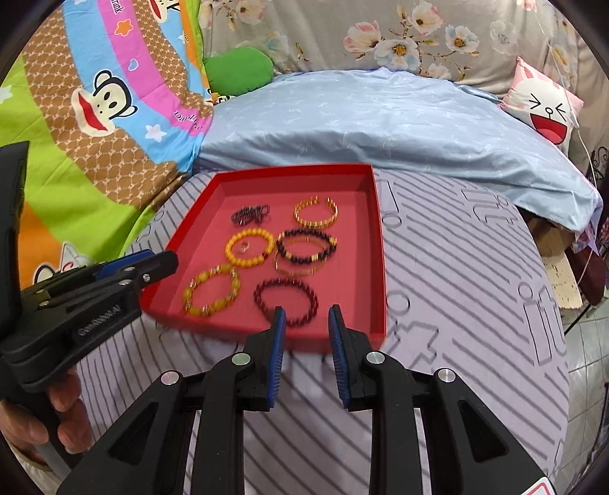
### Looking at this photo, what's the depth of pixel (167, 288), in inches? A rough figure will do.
around 10 inches

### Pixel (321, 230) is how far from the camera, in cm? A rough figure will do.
around 29 centimeters

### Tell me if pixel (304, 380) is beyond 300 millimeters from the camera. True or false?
false

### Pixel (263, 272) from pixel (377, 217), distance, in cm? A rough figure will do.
around 14 centimeters

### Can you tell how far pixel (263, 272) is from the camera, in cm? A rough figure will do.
around 26 centimeters

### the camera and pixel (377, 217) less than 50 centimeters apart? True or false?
true

